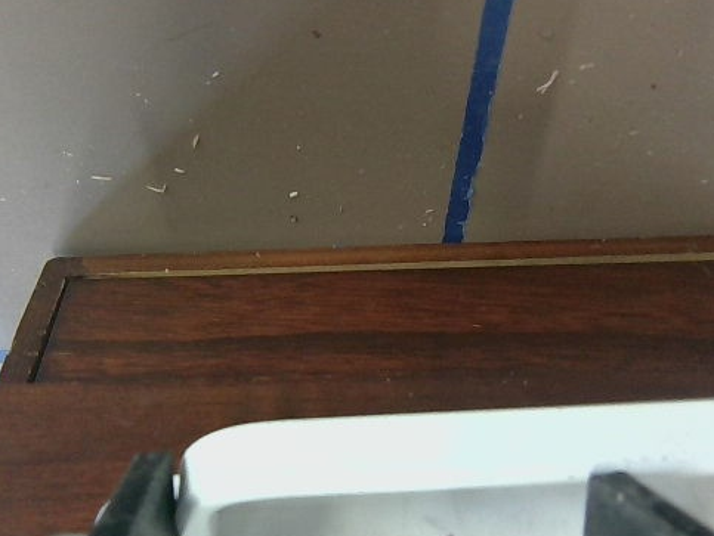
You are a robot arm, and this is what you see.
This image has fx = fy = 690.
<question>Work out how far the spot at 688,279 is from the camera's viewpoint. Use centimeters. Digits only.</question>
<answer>30.2</answer>
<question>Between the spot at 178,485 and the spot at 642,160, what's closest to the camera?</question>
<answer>spot at 178,485</answer>
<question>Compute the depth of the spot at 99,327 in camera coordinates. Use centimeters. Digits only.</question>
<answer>27.6</answer>
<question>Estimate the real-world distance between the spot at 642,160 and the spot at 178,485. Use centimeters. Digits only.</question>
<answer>22.9</answer>
